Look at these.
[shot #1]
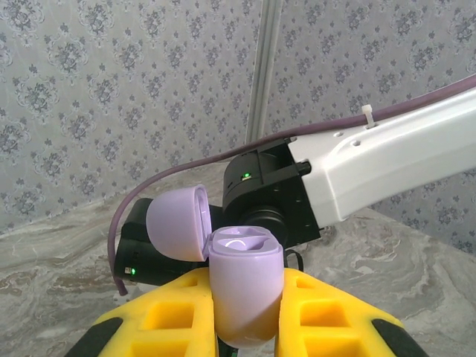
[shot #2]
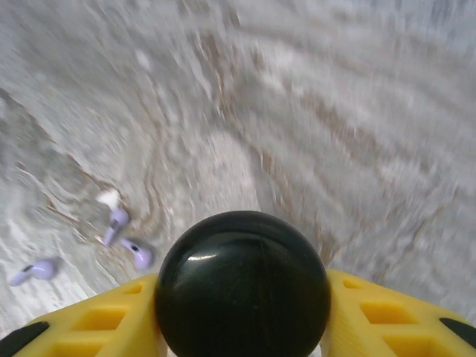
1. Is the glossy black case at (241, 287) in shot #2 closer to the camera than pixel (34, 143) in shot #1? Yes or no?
yes
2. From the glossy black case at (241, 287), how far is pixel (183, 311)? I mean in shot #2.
1.6cm
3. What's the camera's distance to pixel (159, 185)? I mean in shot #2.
27.4cm
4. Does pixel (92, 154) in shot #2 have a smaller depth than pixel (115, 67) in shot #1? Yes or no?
yes
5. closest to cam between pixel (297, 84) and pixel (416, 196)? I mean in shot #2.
pixel (416, 196)
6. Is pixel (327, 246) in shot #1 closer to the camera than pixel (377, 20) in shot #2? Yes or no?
no
